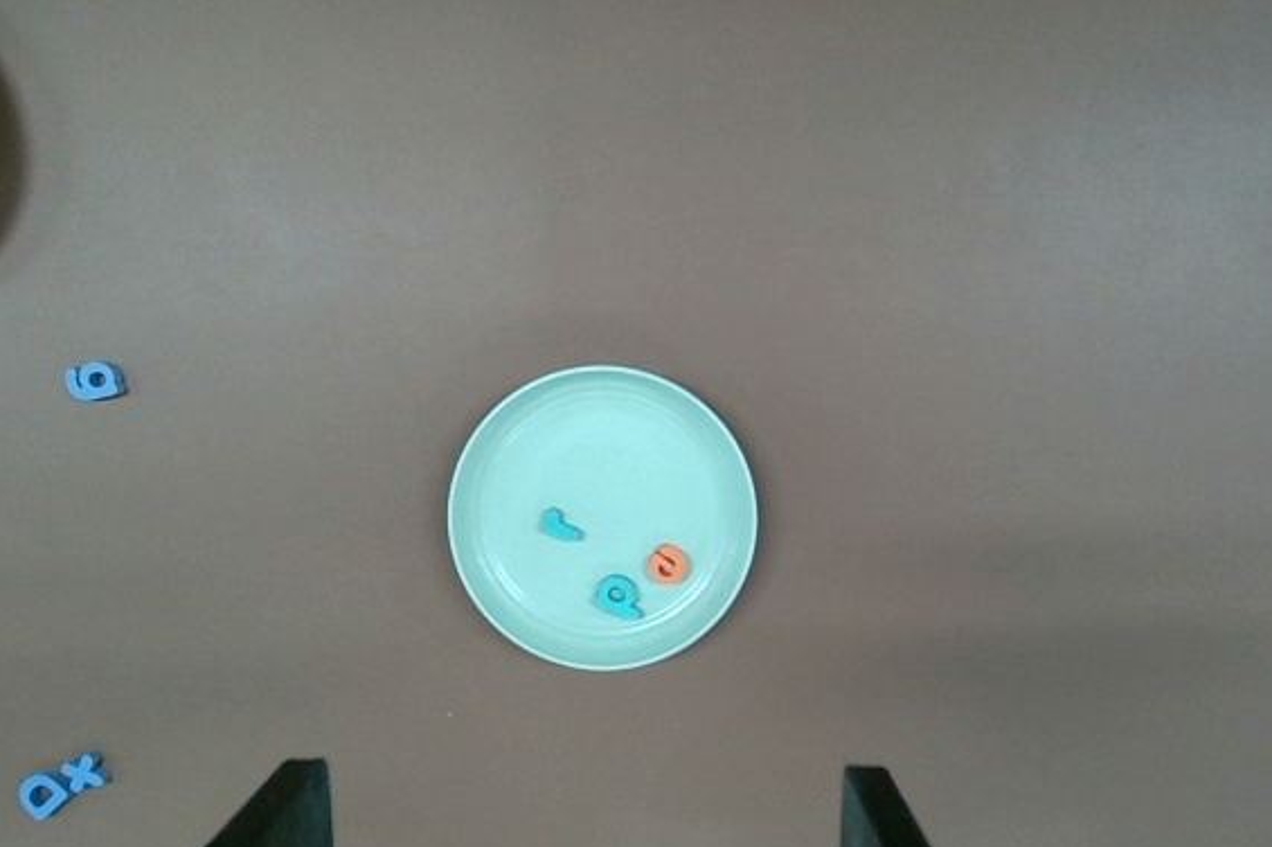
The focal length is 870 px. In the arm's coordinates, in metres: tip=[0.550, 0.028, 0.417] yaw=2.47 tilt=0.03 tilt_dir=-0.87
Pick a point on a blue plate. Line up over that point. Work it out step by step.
Blue plate: at (604, 496)
Spot straight below the gripper: (649, 488)
Offset right in the image ≈ -0.030 m
Offset up in the image ≈ -0.004 m
Image right, in the arm's axes = (cos(yaw), sin(yaw)) = (cos(2.47), sin(2.47)) = (-0.783, 0.622)
Image up, in the arm's axes = (-sin(yaw), cos(yaw)) = (-0.622, -0.783)
Move = offset right × image right + offset up × image up = -0.030 × (-0.783, 0.622) + (-0.004) × (-0.622, -0.783) = (0.026, -0.016) m
New position = tip + move = (0.550, 0.028) + (0.026, -0.016) = (0.576, 0.012) m
Distance to move = √(0.026² + (-0.016)²) = 0.031 m
Lined up already (within 0.02 m)? 0.031 ≥ 0.02, so no
